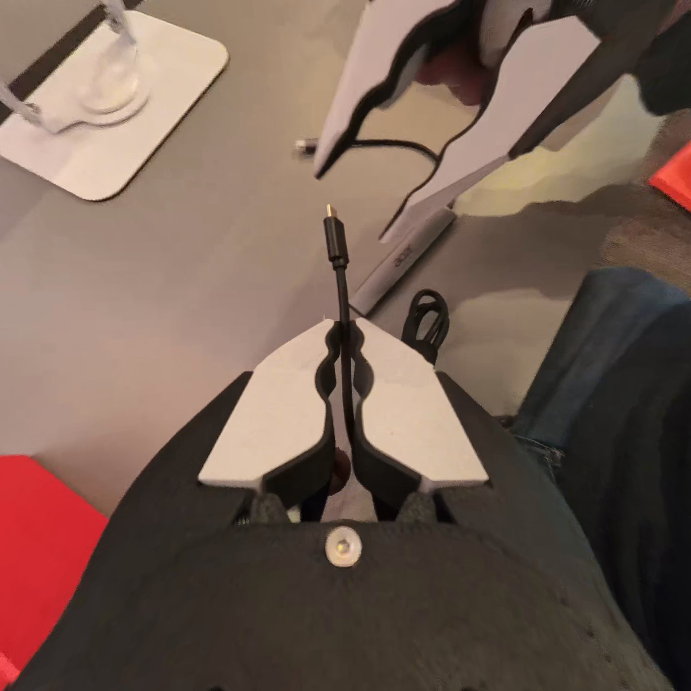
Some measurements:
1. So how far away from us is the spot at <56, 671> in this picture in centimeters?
approx. 4.0 cm
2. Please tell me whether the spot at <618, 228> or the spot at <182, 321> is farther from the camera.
the spot at <618, 228>
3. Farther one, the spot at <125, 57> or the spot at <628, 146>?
the spot at <125, 57>
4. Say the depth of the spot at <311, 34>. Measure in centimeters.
approx. 31.9 cm
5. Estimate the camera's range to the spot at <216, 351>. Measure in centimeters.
approx. 23.9 cm
